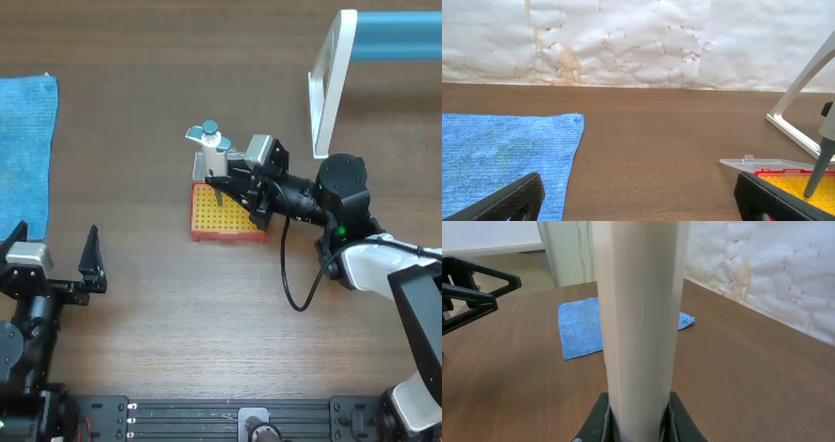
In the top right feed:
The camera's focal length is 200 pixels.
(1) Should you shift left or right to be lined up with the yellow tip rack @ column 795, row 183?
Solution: Compared with the jaws, the yellow tip rack @ column 795, row 183 is off to the right.
